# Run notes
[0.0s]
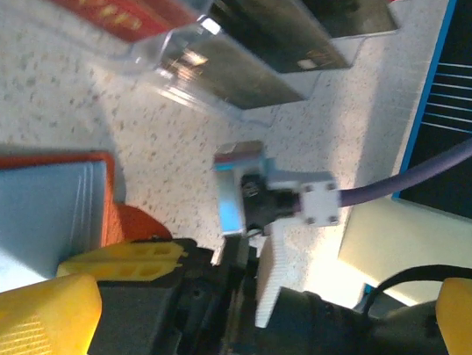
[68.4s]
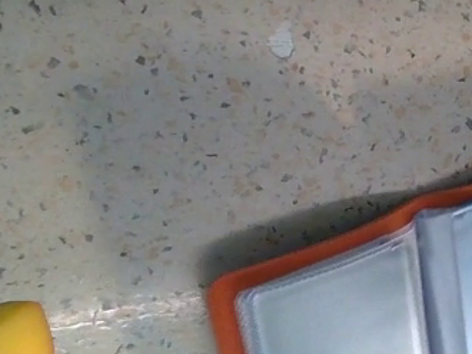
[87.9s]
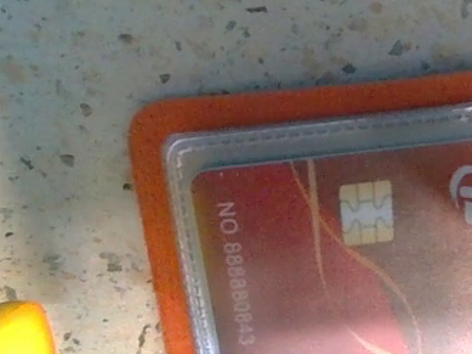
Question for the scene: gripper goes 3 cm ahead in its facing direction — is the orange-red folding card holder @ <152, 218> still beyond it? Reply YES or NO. NO
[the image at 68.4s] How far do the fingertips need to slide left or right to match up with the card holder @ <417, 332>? 3.1 cm right
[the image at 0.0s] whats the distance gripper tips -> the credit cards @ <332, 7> Approx. 15.6 cm
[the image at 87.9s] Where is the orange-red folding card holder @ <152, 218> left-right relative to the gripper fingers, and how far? 3.0 cm left
